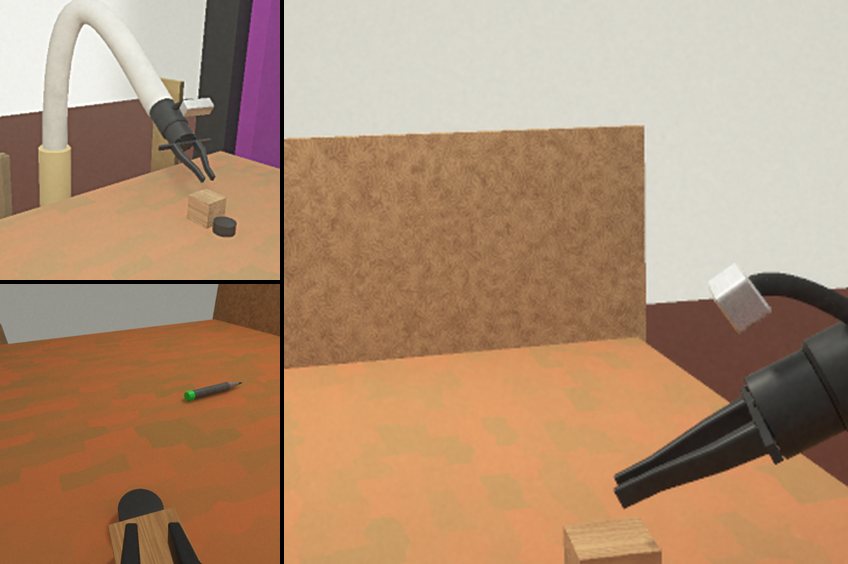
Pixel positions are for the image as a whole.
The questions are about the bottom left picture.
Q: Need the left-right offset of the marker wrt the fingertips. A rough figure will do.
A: 14 cm to the right
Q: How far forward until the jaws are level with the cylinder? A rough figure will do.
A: 8 cm
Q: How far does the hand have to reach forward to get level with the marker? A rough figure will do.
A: 29 cm
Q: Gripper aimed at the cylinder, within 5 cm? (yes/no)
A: yes
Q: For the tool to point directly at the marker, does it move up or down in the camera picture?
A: up
